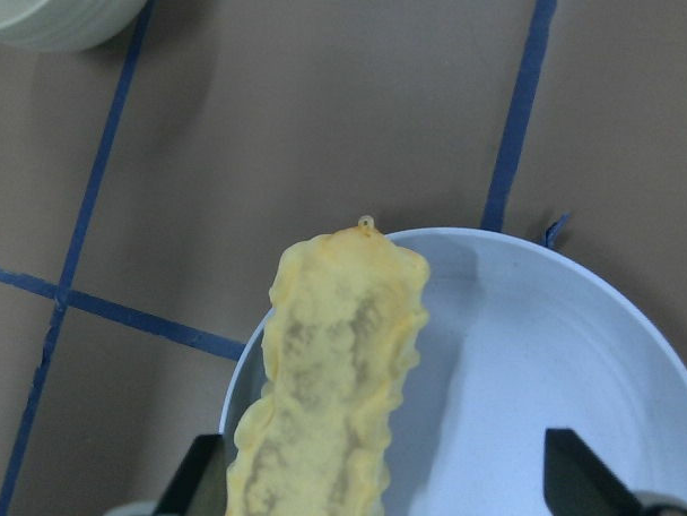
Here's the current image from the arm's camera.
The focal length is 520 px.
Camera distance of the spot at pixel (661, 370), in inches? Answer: About 7.4 in from the camera.
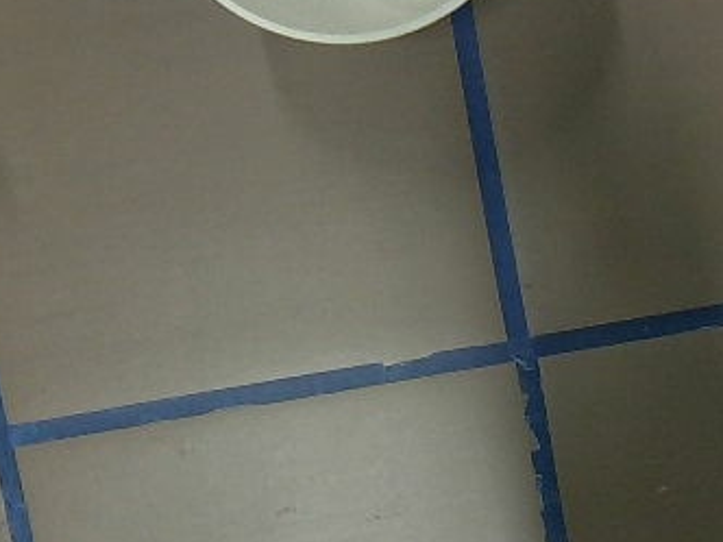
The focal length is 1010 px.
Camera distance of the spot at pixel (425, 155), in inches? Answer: About 17.6 in from the camera.
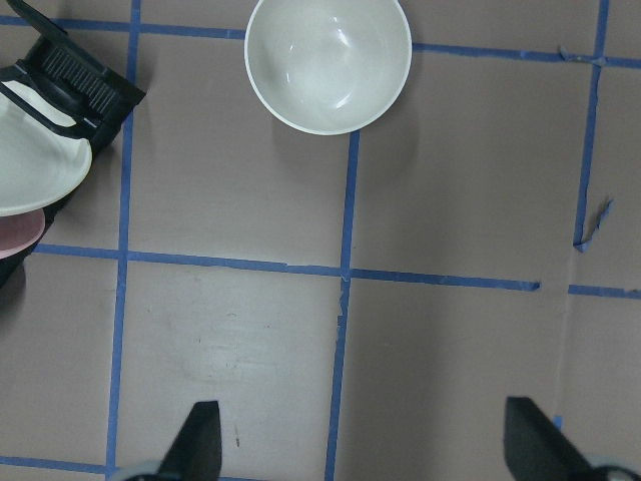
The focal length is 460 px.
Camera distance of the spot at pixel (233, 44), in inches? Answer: About 19.1 in from the camera.
